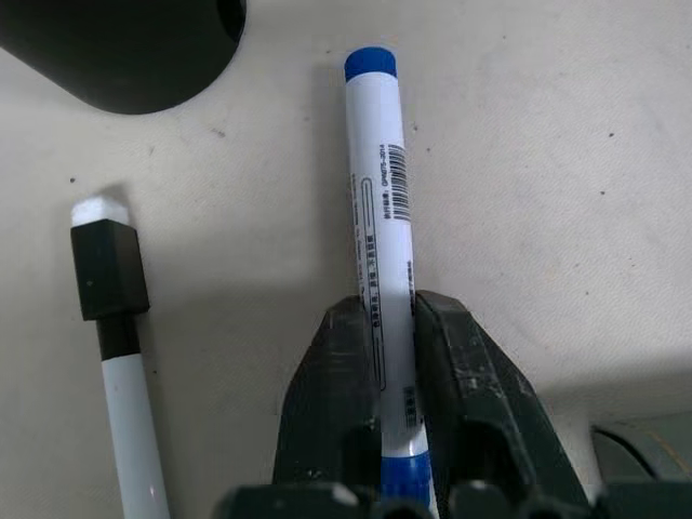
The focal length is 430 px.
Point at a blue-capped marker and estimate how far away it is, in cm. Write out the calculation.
Pixel: (377, 184)
Opposite edges: (358, 281), (413, 276)
Apparent span = √((413 - 358)² + (281 - 276)²) = 55 px
True span ≈ 1.2 cm
Depth = focal length × true span / apparent span = 430 × 1.2 / 55 = 9.4 cm
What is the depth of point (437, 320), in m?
0.080
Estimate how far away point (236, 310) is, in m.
0.119
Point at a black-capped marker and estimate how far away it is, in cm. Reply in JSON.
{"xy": [111, 325], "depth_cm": 10.8}
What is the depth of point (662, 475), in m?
0.087
